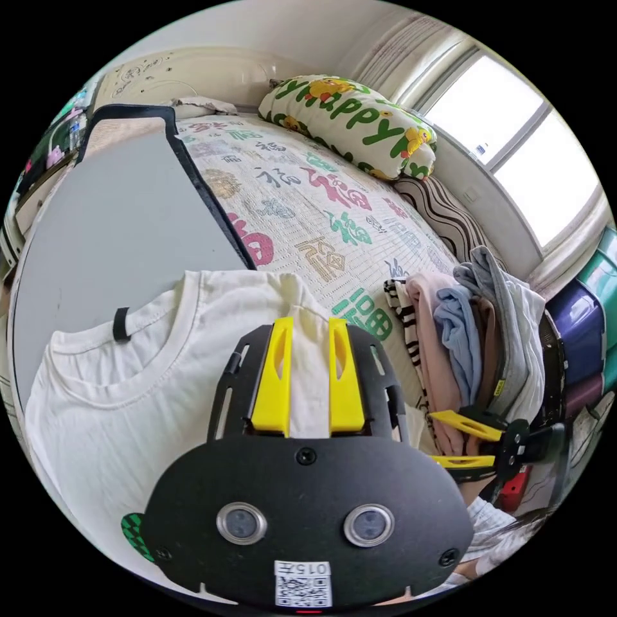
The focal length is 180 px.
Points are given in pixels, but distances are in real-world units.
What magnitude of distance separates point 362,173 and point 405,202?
0.949ft

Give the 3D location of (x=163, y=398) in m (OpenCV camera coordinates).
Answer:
(-0.138, 0.078, 0.124)

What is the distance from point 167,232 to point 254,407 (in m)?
0.278

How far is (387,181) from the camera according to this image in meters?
0.847

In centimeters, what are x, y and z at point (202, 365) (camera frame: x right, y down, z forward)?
(-10.6, 5.0, 15.3)

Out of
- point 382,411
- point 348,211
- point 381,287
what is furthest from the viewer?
point 348,211

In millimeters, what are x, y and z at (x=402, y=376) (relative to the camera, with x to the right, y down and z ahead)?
(149, 103, 265)

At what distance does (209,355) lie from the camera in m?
0.160

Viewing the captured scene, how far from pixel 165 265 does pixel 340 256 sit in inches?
11.18

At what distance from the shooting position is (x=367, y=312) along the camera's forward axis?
291 millimetres

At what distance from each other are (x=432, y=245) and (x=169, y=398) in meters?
0.922

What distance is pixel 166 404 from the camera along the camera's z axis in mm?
123

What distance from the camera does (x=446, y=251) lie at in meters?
0.747

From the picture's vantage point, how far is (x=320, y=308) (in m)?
0.232

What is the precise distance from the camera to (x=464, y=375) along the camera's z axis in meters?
0.235

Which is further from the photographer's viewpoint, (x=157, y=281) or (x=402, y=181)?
(x=402, y=181)

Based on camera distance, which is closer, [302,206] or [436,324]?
[436,324]

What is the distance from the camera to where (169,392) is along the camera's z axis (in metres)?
0.129

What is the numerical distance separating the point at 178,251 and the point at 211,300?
0.098 m

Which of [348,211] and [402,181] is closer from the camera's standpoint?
[348,211]

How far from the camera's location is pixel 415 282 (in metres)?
0.271

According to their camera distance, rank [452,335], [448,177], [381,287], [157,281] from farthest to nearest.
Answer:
[448,177] → [381,287] → [452,335] → [157,281]

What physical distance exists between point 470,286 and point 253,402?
388 mm
